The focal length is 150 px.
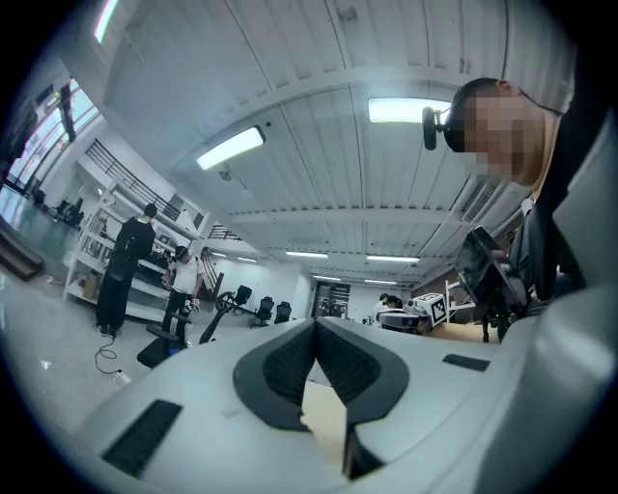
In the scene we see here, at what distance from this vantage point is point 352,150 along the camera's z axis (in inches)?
59.05

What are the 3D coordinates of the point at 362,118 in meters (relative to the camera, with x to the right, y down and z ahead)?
(0.505, -1.255, 1.124)

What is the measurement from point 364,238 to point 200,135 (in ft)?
11.626

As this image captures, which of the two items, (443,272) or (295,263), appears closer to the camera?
(443,272)

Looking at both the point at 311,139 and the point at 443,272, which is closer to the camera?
the point at 311,139

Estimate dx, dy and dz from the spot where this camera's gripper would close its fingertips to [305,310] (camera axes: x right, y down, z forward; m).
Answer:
(-0.203, 2.186, 4.635)

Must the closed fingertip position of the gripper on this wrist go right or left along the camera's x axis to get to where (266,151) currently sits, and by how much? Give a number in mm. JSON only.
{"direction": "left", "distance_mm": 596}

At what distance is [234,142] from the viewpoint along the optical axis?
1.236 metres

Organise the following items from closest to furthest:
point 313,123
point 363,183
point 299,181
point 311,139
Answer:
point 313,123
point 311,139
point 363,183
point 299,181

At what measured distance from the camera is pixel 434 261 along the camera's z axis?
340.3cm

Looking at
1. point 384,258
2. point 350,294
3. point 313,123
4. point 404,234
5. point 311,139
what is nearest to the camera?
point 313,123

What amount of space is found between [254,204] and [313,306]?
12.489ft

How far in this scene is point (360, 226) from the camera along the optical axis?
288.1cm

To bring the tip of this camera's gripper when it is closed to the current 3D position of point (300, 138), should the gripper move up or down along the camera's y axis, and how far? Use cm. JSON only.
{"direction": "up", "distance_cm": 129.6}

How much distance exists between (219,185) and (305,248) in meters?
2.965

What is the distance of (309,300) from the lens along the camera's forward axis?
489.8cm

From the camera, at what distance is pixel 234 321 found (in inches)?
165.71

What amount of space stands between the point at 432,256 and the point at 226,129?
5127 mm

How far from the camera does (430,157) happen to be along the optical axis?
125.5 cm

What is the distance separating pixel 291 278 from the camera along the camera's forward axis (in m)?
4.765

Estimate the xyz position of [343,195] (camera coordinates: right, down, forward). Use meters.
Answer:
(0.507, -0.791, 2.218)

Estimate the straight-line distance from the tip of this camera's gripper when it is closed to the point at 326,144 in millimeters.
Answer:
1855

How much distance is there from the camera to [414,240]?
2901 mm

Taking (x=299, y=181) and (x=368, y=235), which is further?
(x=368, y=235)

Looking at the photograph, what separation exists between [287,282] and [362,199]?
3.630m

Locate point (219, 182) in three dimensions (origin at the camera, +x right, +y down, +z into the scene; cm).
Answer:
(-175.9, -119.9, 241.1)

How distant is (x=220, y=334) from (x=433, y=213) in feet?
18.377
